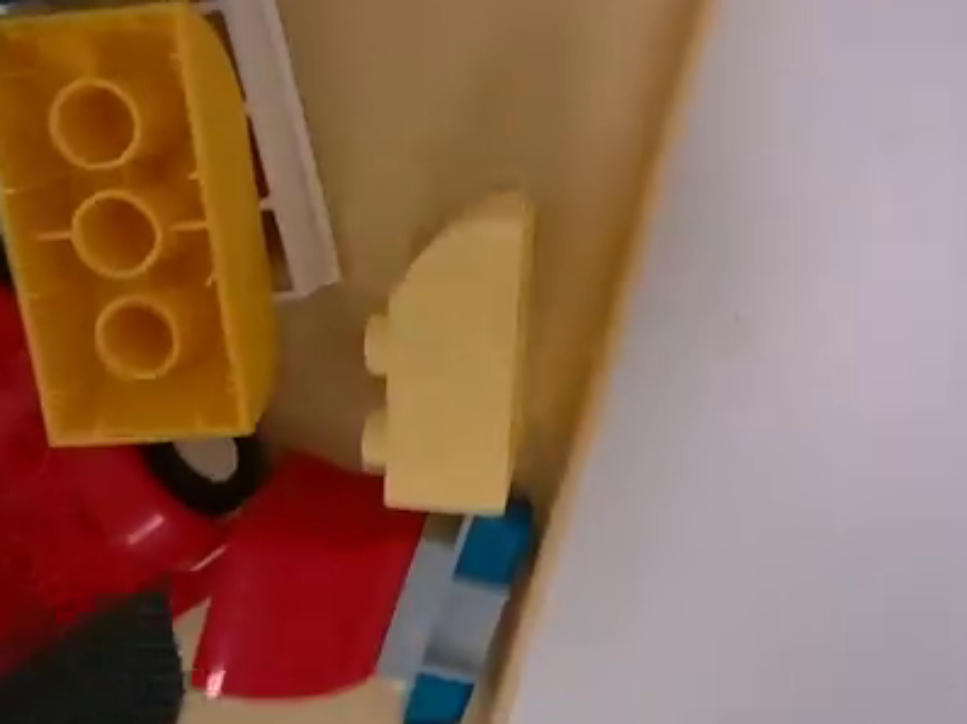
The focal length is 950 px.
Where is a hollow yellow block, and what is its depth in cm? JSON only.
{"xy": [110, 110], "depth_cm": 14.2}
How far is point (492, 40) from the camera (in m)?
0.164
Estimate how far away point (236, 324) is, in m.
0.146
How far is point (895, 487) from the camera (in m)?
0.188
